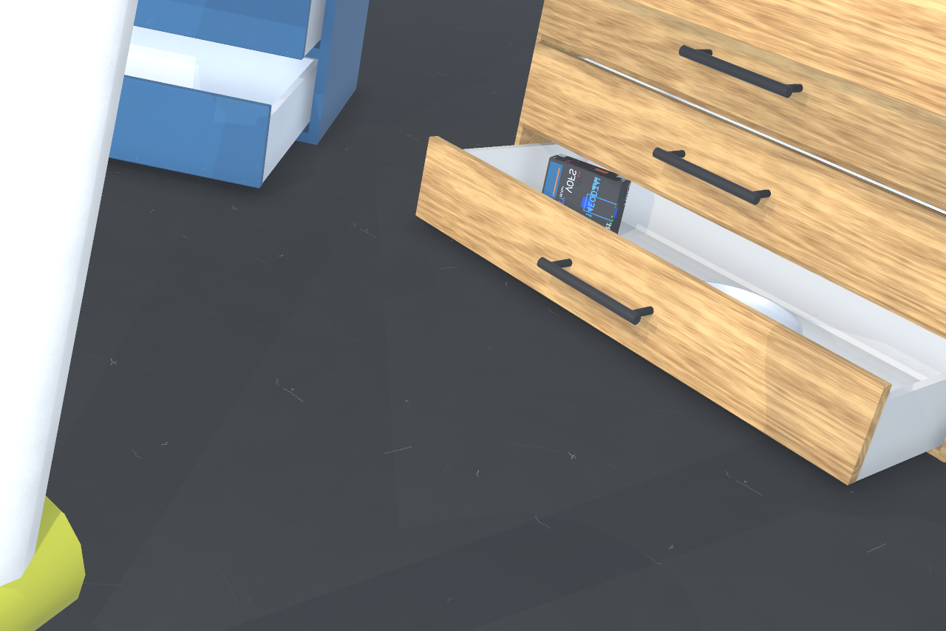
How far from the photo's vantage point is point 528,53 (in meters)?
2.298

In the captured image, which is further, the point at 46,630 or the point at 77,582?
the point at 46,630

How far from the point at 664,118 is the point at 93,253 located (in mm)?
588

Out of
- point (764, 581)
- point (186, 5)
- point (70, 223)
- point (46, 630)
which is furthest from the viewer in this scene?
point (186, 5)

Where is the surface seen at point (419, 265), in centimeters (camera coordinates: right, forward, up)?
(-5.6, 129.6, 5.2)

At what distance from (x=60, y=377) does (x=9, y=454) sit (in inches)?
1.41

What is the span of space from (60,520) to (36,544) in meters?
0.018

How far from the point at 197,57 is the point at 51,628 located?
105.8cm

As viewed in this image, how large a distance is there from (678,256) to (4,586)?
102.7 cm

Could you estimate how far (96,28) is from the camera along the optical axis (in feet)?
1.349

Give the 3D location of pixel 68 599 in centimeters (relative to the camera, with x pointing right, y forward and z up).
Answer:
(-18.7, 56.9, -13.1)

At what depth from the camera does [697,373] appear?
112.5 centimetres

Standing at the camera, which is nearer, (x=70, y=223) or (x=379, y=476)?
(x=70, y=223)

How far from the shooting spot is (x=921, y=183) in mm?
1076

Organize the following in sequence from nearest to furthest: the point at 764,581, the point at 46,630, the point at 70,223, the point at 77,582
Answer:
1. the point at 70,223
2. the point at 77,582
3. the point at 46,630
4. the point at 764,581

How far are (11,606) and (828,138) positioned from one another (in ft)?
2.803

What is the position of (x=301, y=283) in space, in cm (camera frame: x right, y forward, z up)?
(-16.7, 120.2, 3.1)

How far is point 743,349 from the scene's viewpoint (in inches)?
42.59

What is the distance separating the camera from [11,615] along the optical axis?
530 mm

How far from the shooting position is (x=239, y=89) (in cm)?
164.0

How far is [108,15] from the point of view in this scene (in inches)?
16.24

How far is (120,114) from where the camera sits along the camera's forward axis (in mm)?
1350
